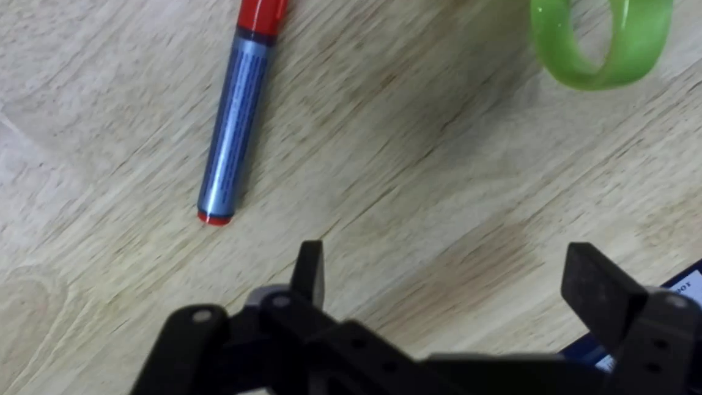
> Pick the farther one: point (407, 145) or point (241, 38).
Point (407, 145).
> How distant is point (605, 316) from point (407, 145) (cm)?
12.7 centimetres.
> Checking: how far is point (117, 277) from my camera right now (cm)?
24.9 centimetres.
